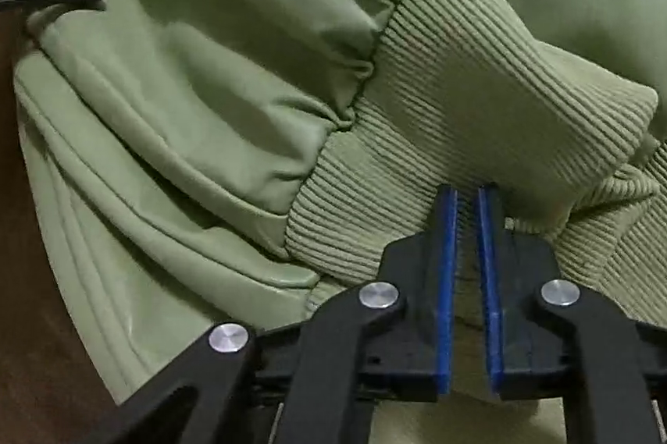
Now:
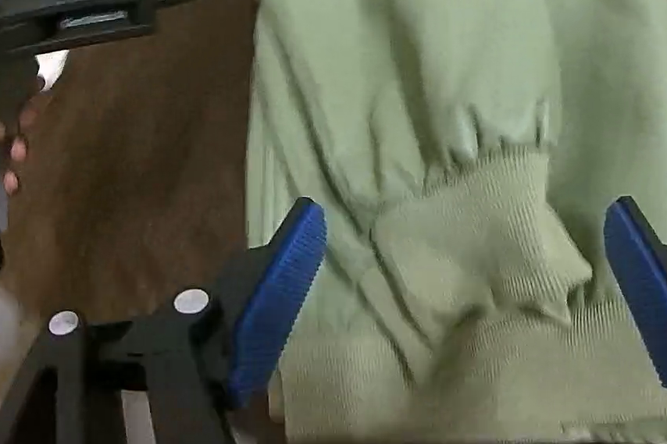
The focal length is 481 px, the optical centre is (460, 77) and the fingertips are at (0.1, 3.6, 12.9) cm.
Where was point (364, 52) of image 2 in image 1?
[153, 32]
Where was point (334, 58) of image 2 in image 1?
[126, 49]
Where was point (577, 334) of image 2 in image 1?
out of view
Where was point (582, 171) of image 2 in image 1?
out of view
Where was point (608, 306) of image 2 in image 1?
out of view
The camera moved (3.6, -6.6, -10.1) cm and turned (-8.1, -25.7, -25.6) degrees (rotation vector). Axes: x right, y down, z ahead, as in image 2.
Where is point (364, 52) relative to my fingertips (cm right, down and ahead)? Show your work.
Same point in image 1: (153, 32)
Lens distortion: too large to triangulate
Depth by eye ≈ 28.2 cm
Right of the camera = (x − centre x) × depth / focal length = (364 − 460) × 28.2 / 481 = -5.6 cm
Down from the camera = (y − centre y) × depth / focal length = (52 − 77) × 28.2 / 481 = -1.5 cm
Offset = (right, down, depth) − fingertips = (-5.6, -1.5, 28.2) − (0.1, 3.6, 12.9) = (-5.7, -5.1, 15.3) cm
Between the fingers? no
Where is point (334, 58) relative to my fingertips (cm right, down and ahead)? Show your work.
Same point in image 1: (126, 49)
Lens distortion: too large to triangulate
Depth by eye ≈ 27.7 cm
Right of the camera = (x − centre x) × depth / focal length = (334 − 460) × 27.7 / 481 = -7.3 cm
Down from the camera = (y − centre y) × depth / focal length = (58 − 77) × 27.7 / 481 = -1.1 cm
Offset = (right, down, depth) − fingertips = (-7.3, -1.1, 27.7) − (0.1, 3.6, 12.9) = (-7.4, -4.7, 14.8) cm
Between the fingers? no
